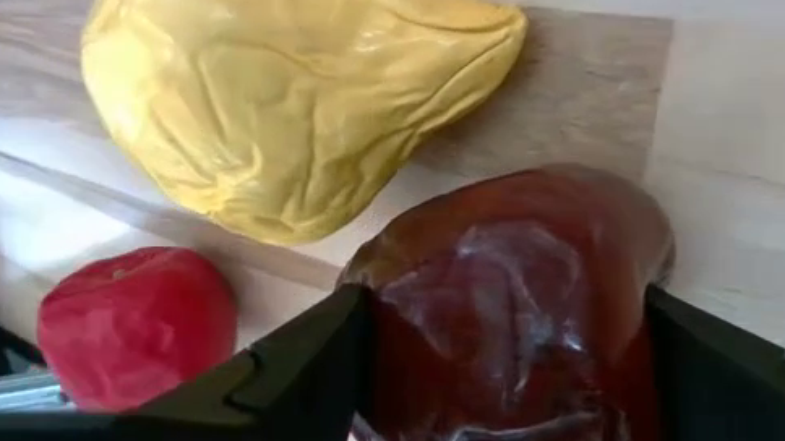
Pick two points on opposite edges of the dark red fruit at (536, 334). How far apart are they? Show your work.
Physical size ≈ 4.8 cm
Edge pixels: (373, 334), (647, 334)
Size in the image = 647 - 373 = 274 px
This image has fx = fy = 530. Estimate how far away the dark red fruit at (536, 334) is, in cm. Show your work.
Distance from the camera = focal length × physical size / size in the image = 530 × 4.8 / 274 = 9.3 cm
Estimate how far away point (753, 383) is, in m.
0.07
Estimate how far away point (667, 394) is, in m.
0.09
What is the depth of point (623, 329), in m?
0.09
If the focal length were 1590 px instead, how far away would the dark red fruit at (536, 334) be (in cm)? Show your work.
Distance from the camera = focal length × physical size / size in the image = 1590 × 4.8 / 274 = 27.9 cm
